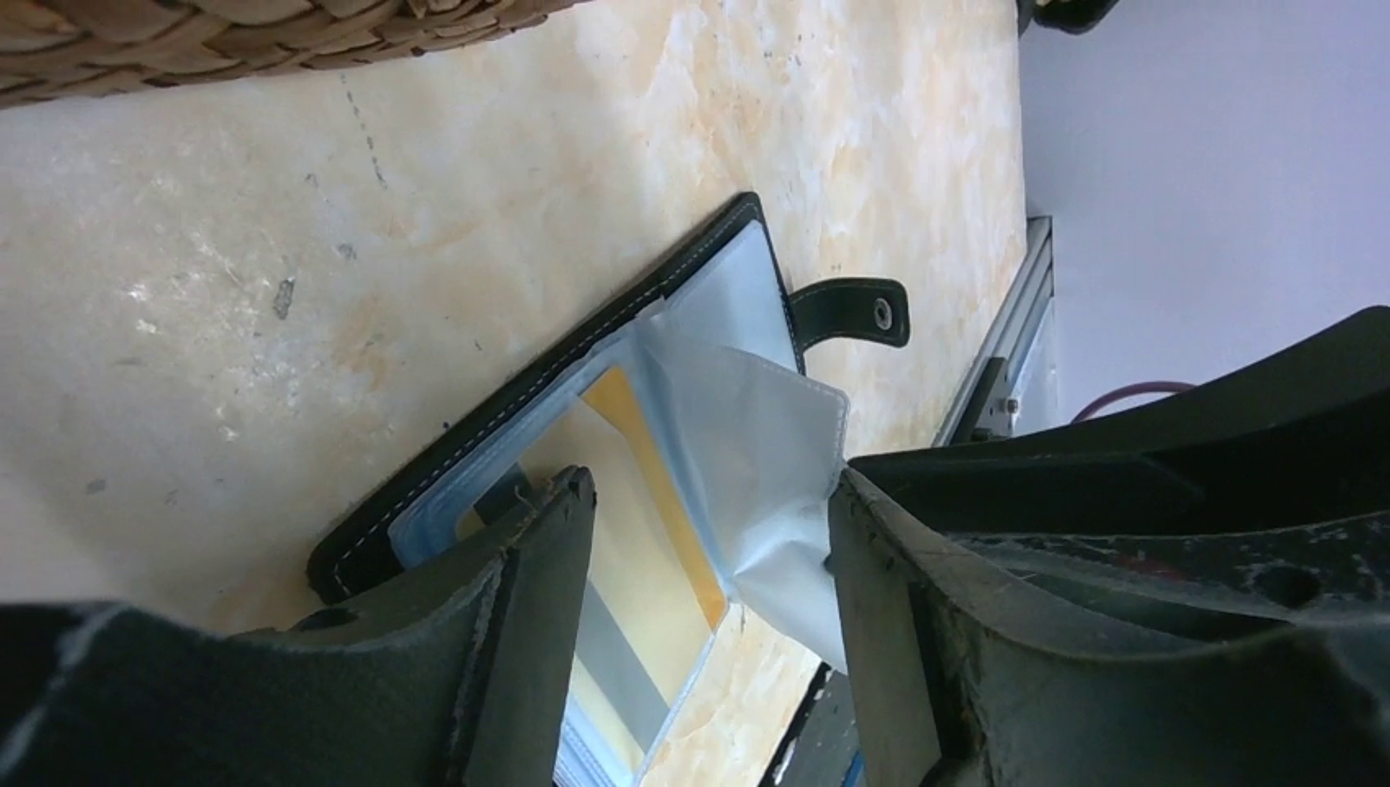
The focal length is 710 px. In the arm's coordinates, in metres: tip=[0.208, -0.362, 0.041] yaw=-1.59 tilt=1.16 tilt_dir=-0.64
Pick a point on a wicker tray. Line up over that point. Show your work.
Wicker tray: at (84, 48)
Where the gripper would land: (612, 474)
Offset right in the picture ≈ -0.102 m
Offset up in the picture ≈ 0.050 m
Picture right, in the arm's axes = (cos(yaw), sin(yaw)) = (cos(-1.59), sin(-1.59)) = (-0.019, -1.000)
Picture up, in the arm's axes = (-sin(yaw), cos(yaw)) = (1.000, -0.019)
Move = offset right × picture right + offset up × picture up = -0.102 × (-0.019, -1.000) + 0.050 × (1.000, -0.019) = (0.052, 0.101) m
New position = tip + move = (0.208, -0.362) + (0.052, 0.101) = (0.260, -0.261) m
Distance to move = √(0.052² + 0.101²) = 0.114 m
Lined up to begin with (within 0.02 m)? 0.114 ≥ 0.02, so no
